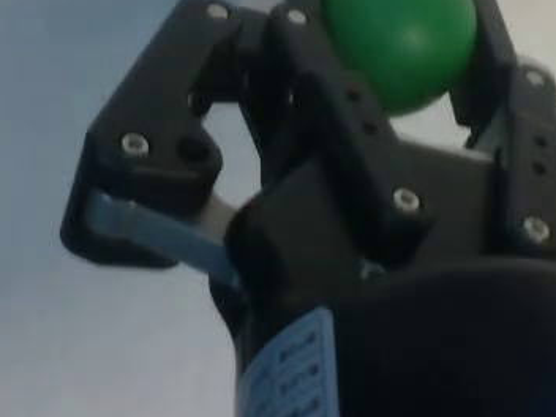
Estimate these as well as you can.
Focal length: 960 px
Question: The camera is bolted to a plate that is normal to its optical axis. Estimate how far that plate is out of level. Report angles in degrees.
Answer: 44

